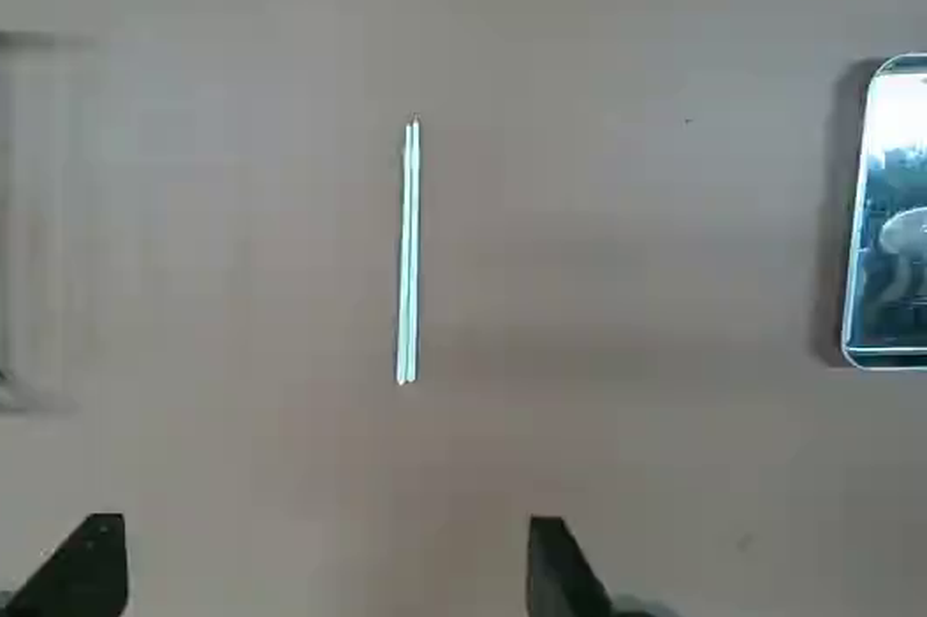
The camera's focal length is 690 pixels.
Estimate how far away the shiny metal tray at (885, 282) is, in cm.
59.0
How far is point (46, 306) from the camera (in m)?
0.61
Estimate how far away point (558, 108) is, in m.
0.58
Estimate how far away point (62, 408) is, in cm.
63.1
